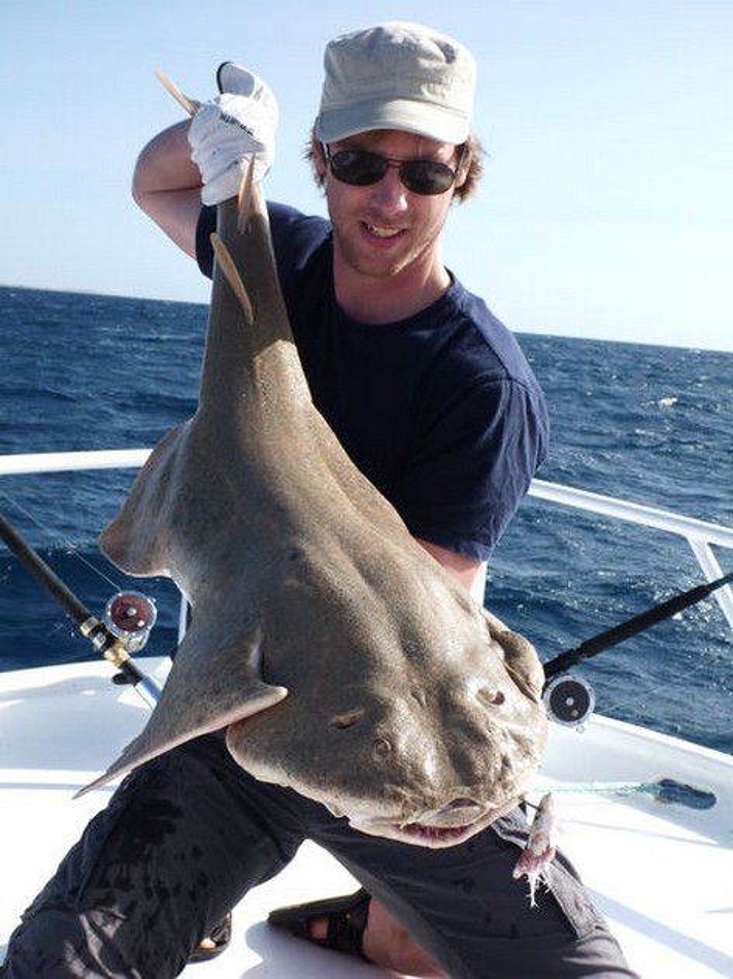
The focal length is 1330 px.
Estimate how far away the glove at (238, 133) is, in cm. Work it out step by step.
Opposite edges: (232, 62), (214, 206)
Actual size ≈ 14.9 cm
Size in the image = √((232 − 214)² + (206 − 62)²) = 145 px
Distance = focal length × actual size ÷ size in the image = 1330 × 14.9 ÷ 145 = 136.7 cm
